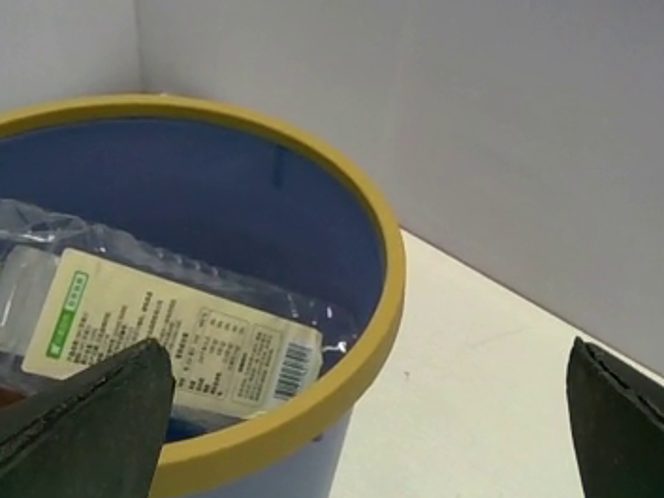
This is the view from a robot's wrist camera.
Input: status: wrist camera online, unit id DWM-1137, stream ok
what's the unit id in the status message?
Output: it's DWM-1137
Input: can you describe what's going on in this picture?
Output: a round blue container with a yellow rim stands on a white surface, and there's clear plastic packaging with a printed label inside it. plain pale walls are behind it. two dark gripper fingers poke in from the lower left and right edges.
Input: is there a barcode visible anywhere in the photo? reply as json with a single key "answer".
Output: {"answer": "yes"}
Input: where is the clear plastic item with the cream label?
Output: it's inside the round container with the yellow rim.
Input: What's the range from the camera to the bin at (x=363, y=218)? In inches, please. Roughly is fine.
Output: 15 inches
